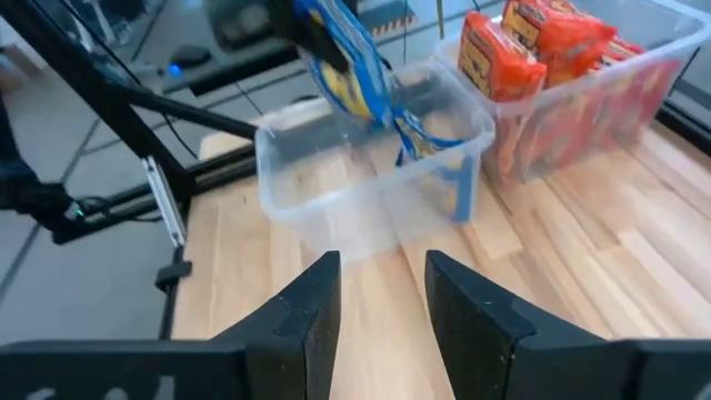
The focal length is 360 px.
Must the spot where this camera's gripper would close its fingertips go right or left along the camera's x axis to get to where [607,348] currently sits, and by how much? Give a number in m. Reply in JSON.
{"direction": "right", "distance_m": 0.019}

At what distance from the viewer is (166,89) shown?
2.900 ft

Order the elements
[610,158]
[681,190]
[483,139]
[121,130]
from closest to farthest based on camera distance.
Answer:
[483,139] → [681,190] → [610,158] → [121,130]

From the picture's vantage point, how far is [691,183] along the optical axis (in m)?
0.42

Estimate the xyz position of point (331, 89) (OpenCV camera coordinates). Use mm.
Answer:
(-22, -117, 376)

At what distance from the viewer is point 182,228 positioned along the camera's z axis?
60.9 cm

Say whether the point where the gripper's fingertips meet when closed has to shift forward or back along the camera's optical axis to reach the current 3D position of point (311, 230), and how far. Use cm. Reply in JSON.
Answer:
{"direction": "forward", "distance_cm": 28.5}

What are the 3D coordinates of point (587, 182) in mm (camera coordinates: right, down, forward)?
(302, -25, 462)

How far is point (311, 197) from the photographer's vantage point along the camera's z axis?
582 mm

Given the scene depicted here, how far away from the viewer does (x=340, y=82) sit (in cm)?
36.0

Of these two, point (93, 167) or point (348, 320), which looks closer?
point (348, 320)

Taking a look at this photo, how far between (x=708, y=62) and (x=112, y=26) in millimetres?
4127

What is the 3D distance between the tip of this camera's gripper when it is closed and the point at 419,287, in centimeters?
34.2

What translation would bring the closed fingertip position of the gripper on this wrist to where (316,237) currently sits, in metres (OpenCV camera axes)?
(-0.052, 0.021, 0.300)

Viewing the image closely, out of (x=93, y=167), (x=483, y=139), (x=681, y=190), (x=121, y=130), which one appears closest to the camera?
(x=483, y=139)

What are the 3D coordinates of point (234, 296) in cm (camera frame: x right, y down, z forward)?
(-16.4, 13.1, 49.9)

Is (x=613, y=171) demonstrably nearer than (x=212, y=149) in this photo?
Yes

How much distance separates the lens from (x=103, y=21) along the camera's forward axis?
3.12 metres

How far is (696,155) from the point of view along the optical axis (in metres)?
0.44

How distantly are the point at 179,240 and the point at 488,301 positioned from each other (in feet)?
2.01

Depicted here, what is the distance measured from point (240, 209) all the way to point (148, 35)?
4.04 meters

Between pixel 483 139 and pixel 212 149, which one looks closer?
pixel 483 139

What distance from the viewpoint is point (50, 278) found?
1960mm

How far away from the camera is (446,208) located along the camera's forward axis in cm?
44.3

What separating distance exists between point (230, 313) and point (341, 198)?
0.813 ft

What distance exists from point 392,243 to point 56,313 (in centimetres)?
206.3

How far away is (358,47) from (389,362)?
1.054ft
